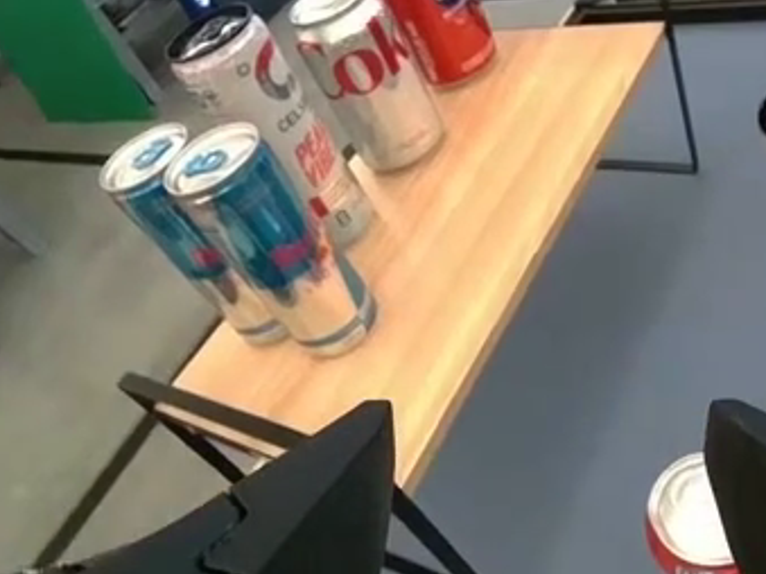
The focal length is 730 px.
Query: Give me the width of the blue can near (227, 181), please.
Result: ~0.040 m
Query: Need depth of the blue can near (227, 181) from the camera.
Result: ~0.306 m
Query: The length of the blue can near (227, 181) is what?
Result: ~0.126 m
